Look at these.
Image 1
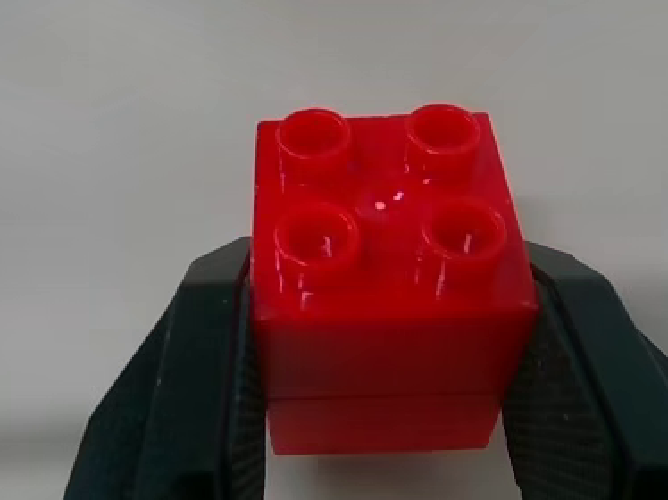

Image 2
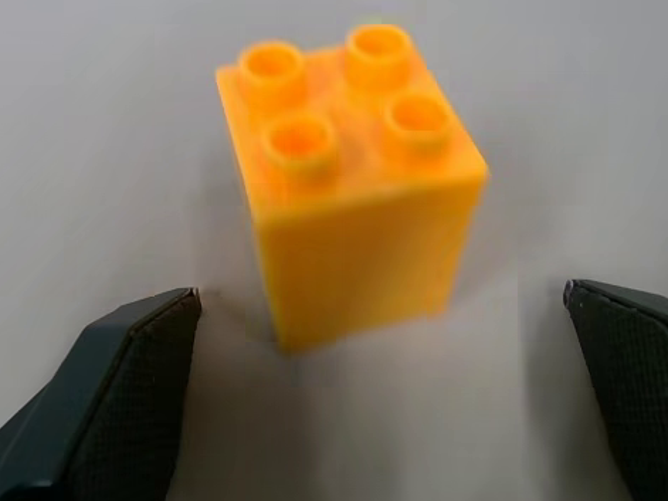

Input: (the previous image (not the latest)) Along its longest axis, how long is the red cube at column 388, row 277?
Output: About 1.6 inches
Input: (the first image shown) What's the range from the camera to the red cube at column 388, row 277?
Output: About 2.9 inches
